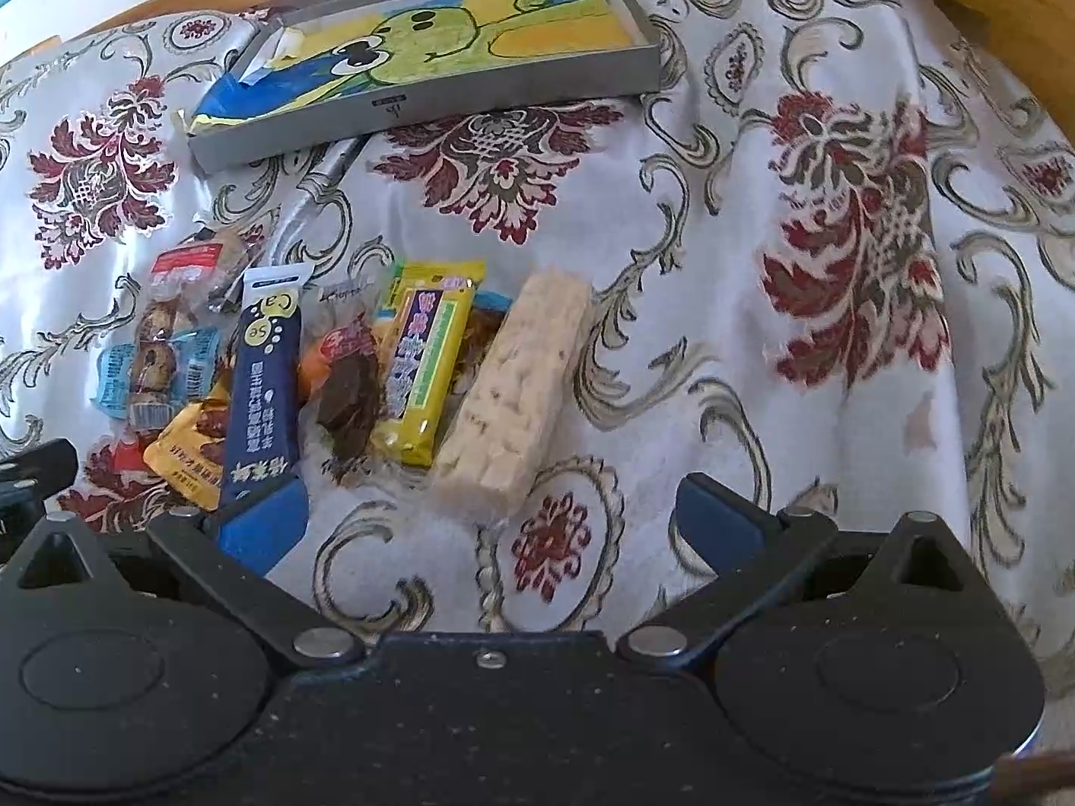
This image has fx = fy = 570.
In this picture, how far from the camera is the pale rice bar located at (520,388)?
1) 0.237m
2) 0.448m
1
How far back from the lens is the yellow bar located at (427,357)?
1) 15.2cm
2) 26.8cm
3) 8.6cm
2
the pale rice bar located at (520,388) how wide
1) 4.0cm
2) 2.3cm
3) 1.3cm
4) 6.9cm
1
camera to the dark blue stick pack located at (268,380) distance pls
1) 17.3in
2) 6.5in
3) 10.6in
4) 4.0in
3
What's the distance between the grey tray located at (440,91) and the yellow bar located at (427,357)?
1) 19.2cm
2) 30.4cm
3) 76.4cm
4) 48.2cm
1
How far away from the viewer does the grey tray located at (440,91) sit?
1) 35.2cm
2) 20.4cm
1
